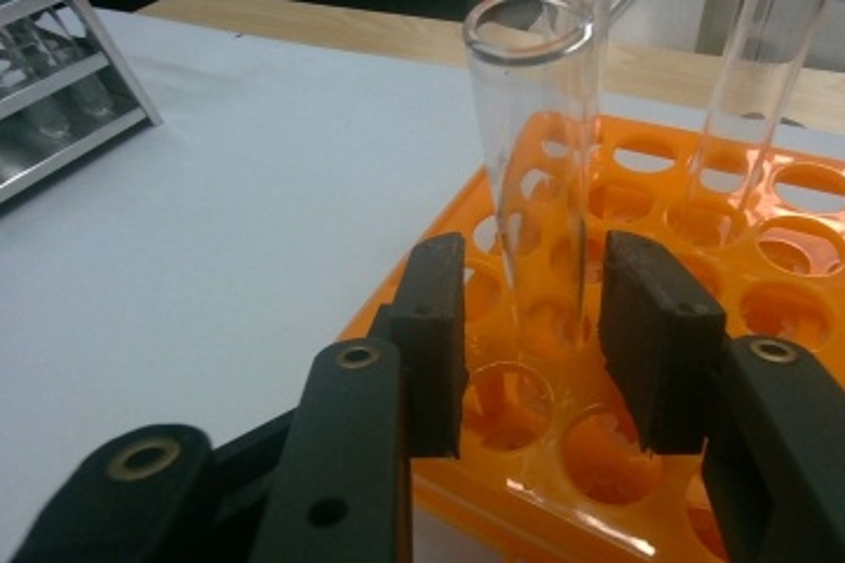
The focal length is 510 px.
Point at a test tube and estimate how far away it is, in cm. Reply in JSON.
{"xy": [768, 41], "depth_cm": 9.6}
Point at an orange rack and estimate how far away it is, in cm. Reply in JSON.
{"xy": [843, 282], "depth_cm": 11.4}
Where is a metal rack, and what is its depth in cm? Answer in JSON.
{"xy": [36, 153], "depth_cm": 24.4}
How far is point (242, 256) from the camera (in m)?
0.208
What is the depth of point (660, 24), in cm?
186.8
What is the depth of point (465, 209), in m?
0.135
